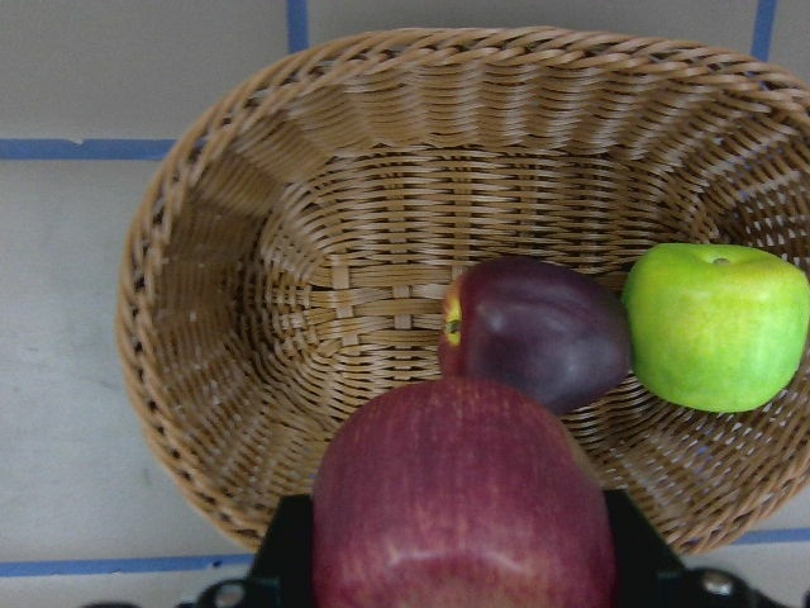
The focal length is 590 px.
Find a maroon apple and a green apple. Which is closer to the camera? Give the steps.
Maroon apple: pixel (453, 499), depth ≈ 11.2 cm
Green apple: pixel (718, 313), depth ≈ 25.3 cm
Comparison: 11.2 < 25.3
Closer to the camera: maroon apple
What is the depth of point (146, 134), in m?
0.287
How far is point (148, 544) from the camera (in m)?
0.345
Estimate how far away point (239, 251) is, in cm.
29.3
